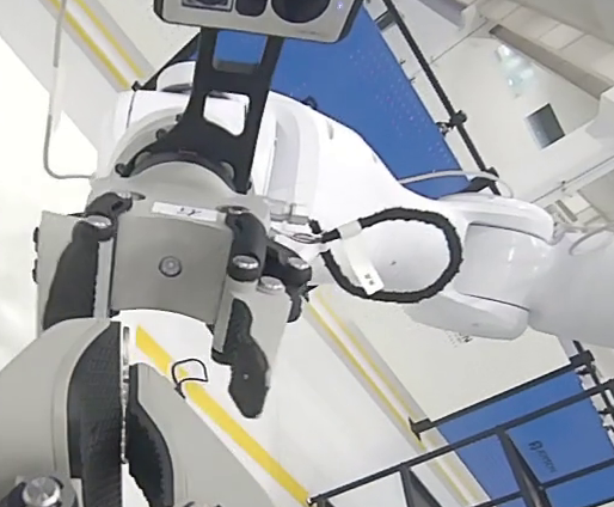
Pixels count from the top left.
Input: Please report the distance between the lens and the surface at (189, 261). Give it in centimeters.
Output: ~21.1 cm.
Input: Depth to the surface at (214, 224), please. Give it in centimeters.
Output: ~21.4 cm.
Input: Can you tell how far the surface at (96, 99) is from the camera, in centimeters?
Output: ~275.4 cm.
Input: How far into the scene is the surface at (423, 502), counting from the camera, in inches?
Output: ~86.5 in.
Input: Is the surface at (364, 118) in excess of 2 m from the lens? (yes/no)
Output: Yes.
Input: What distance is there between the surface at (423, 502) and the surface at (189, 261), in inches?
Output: ~88.4 in.
